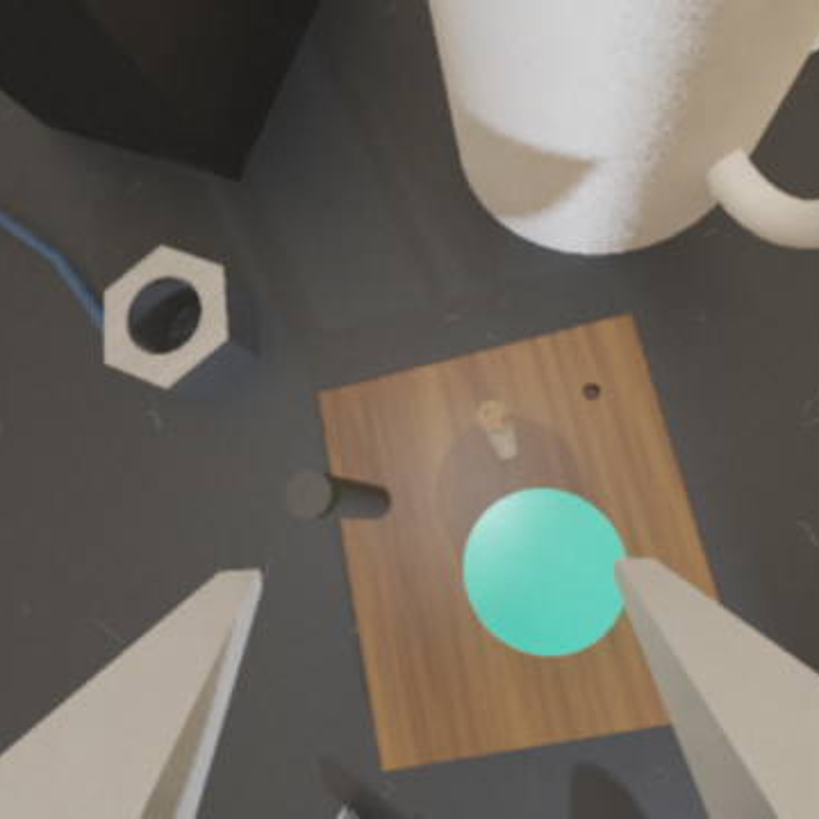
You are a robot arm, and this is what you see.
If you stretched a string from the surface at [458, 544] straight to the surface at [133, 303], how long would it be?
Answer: About 119 millimetres
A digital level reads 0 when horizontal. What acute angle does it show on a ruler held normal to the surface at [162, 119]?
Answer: About 0°
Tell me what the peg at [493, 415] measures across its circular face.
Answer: About 6 millimetres
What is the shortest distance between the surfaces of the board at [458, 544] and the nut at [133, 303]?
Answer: About 27 millimetres
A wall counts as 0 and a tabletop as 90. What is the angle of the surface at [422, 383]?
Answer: About 90°
